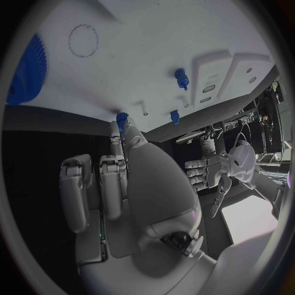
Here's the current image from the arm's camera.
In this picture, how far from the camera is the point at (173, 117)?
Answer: The point at (173, 117) appears at a camera distance of 19.2 cm.
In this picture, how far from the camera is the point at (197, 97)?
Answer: The point at (197, 97) appears at a camera distance of 14.1 cm.
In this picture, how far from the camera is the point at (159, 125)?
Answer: The point at (159, 125) appears at a camera distance of 26.3 cm.
